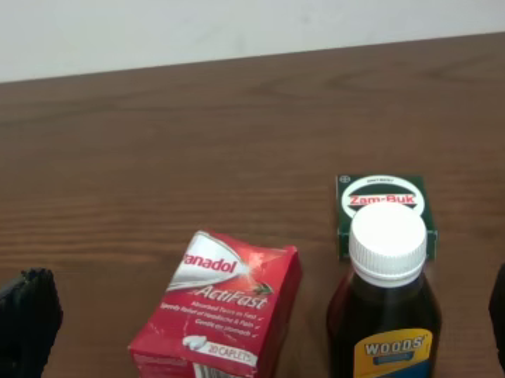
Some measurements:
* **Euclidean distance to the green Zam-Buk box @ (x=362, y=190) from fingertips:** 245 millimeters
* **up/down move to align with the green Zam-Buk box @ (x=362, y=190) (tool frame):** 113 millimeters down
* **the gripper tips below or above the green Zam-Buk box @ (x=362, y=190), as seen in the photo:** below
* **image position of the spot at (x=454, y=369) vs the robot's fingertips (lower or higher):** lower
